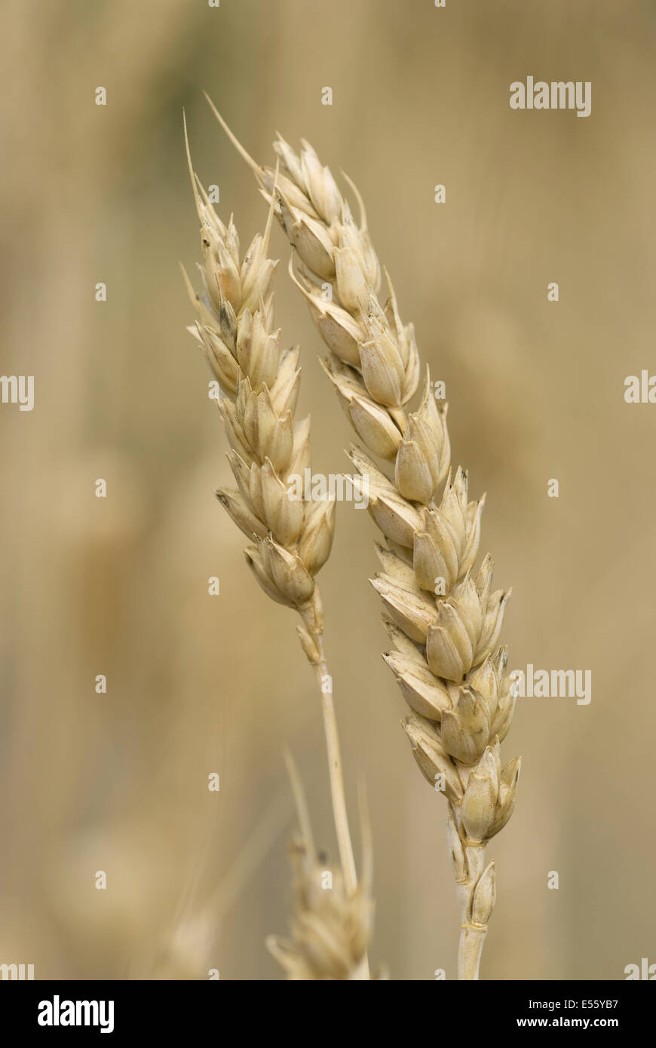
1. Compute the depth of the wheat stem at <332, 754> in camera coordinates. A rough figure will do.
6 inches
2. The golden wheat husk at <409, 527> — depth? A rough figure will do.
6 inches
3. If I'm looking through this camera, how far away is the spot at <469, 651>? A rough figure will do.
6 inches
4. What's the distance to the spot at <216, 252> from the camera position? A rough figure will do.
6 inches
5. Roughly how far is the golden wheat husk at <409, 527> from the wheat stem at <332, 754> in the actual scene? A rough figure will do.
1 inch
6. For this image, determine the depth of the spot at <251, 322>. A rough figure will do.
6 inches
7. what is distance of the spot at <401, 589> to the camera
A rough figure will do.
6 inches
